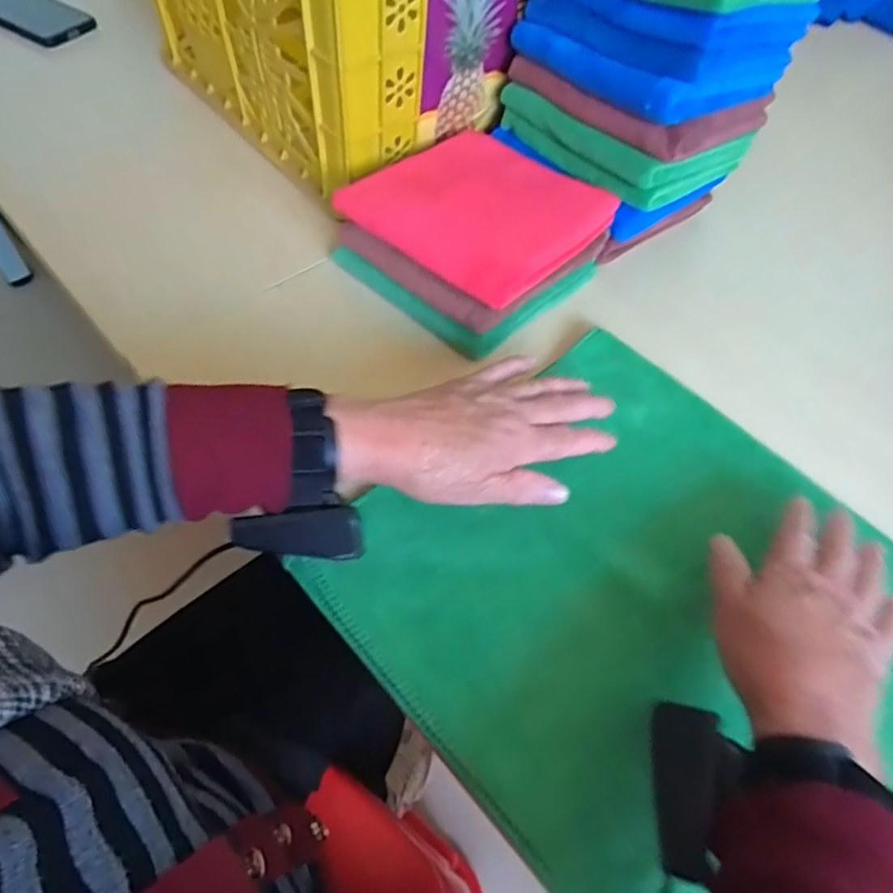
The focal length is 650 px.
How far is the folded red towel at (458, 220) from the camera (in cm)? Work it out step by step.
Edges: (332, 197), (618, 205)
Actual size ≈ 22.7 cm
Apparent size = √((618 − 332)² + (205 − 197)²) = 286 px
Distance = focal length × actual size / apparent size = 650 × 22.7 / 286 = 51.6 cm
